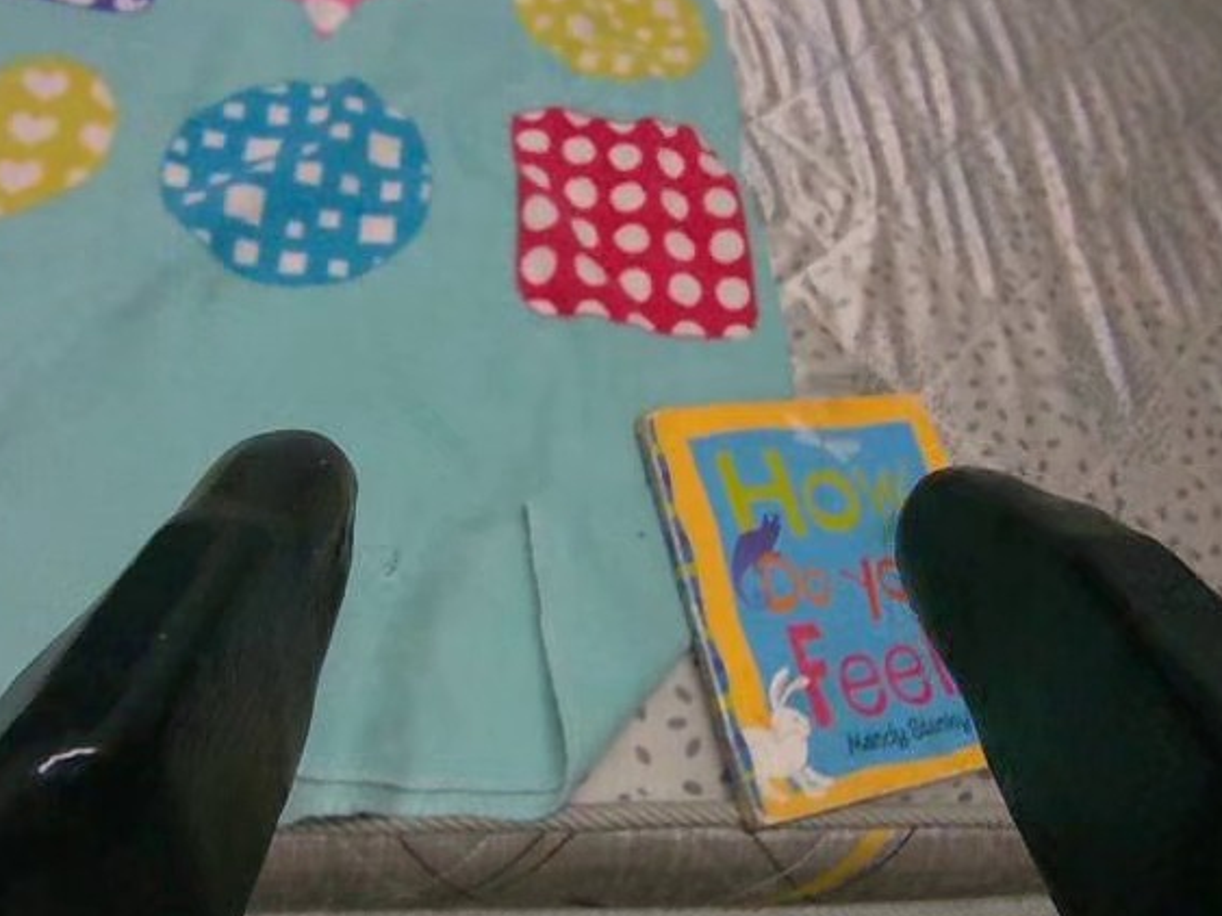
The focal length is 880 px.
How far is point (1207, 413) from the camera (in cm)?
53.9
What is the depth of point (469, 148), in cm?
48.2
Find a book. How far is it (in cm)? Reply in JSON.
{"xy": [823, 593], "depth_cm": 41.1}
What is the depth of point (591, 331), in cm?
44.8
